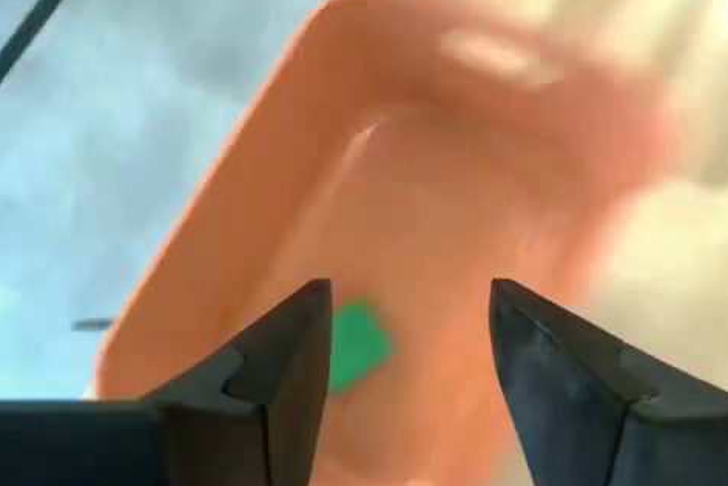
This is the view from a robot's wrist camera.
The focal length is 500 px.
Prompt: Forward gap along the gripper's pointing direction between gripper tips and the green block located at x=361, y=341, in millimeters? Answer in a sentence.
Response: Counting only the direction the gripper points, the green block located at x=361, y=341 is ahead of the jaw tips by 101mm.

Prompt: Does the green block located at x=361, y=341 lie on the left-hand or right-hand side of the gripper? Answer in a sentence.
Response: To reach the green block located at x=361, y=341, the hand has to go left.

